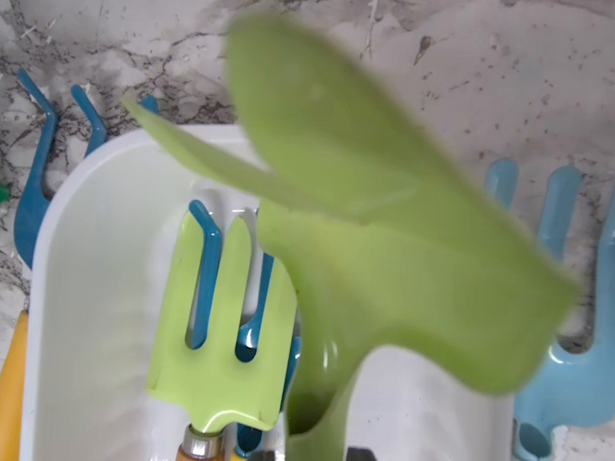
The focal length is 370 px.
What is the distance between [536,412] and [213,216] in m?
0.164

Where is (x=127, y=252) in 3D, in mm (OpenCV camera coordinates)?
(-81, 10, 163)

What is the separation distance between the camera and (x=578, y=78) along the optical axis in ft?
0.576

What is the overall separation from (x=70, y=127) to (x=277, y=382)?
16.8 cm

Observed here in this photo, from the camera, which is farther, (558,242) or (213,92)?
(213,92)

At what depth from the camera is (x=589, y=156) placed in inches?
6.77

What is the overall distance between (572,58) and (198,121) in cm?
17.8

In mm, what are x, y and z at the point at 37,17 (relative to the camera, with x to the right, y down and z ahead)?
(-149, -108, 209)

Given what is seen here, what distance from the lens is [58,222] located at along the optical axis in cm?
12.4

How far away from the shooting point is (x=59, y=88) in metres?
0.203

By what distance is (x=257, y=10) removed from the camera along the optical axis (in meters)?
0.194

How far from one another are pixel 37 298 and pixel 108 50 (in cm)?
13.7

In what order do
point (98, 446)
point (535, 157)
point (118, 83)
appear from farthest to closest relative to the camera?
point (118, 83) → point (535, 157) → point (98, 446)

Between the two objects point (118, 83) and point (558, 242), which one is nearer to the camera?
point (558, 242)

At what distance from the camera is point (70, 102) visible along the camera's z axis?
20.2 cm

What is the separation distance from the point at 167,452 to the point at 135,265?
3.65 inches

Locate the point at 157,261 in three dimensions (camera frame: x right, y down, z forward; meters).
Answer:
(-0.074, 0.015, 0.180)

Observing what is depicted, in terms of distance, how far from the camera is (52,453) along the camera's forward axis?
0.419 ft

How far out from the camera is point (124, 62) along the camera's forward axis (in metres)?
0.200

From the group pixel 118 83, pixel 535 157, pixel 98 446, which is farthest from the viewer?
pixel 118 83

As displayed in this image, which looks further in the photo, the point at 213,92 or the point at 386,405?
the point at 213,92

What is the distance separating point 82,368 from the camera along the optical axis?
5.59 inches

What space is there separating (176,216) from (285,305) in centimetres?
6.9
